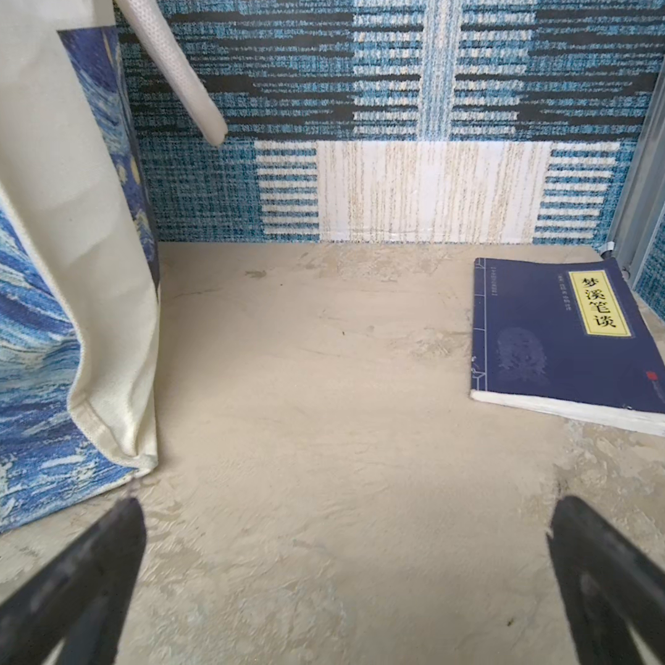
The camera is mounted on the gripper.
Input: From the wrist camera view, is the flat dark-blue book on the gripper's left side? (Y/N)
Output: N.
